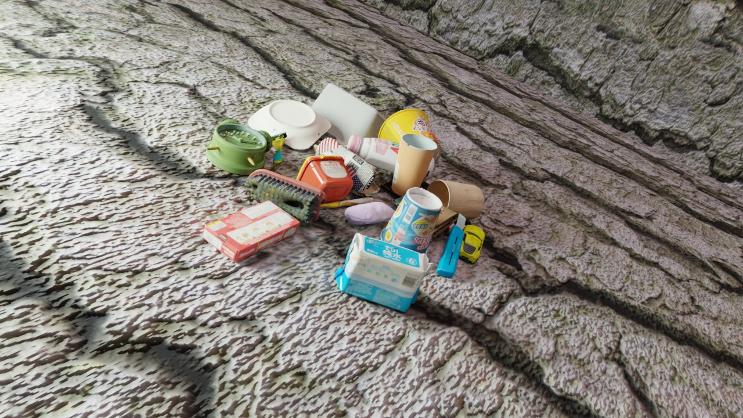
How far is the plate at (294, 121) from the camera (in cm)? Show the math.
Edge pixels: (247, 120), (331, 126)
Real size across the view ≈ 19.4 cm
Size in pixels = √((331 − 247)² + (126 − 120)²) = 84 px
Focal length ≈ 530 px
Depth = focal length × real size ÷ size in pixels = 530 × 19.4 ÷ 84 = 122.4 cm
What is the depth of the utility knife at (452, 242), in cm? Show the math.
Edge pixels: (463, 215), (443, 276)
Real size across the view ≈ 12.6 cm
Size in pixels = √((463 − 443)² + (276 − 215)²) = 64 px
Depth = focal length × real size ÷ size in pixels = 530 × 12.6 ÷ 64 = 104.3 cm
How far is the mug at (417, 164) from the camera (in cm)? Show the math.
Edge pixels: (418, 134), (401, 196)
Real size across the view ≈ 13.7 cm
Size in pixels = √((418 − 401)² + (196 − 134)²) = 64 px
Depth = focal length × real size ÷ size in pixels = 530 × 13.7 ÷ 64 = 113.5 cm
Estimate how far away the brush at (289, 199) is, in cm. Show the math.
Edge pixels: (247, 176), (320, 209)
Real size across the view ≈ 14.3 cm
Size in pixels = √((320 − 247)² + (209 − 176)²) = 80 px
Depth = focal length × real size ÷ size in pixels = 530 × 14.3 ÷ 80 = 94.7 cm
